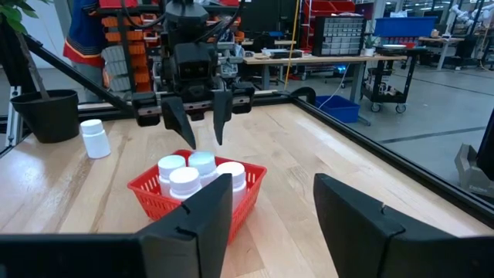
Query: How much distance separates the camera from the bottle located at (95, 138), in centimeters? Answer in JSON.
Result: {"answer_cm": 46.6}
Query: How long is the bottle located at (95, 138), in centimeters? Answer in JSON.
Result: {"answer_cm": 7.7}
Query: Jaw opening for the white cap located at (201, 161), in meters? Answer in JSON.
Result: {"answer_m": 0.035}
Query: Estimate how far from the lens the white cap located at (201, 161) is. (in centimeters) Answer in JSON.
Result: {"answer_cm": 33.5}
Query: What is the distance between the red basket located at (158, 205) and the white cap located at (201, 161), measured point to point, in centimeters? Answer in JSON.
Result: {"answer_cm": 7.6}
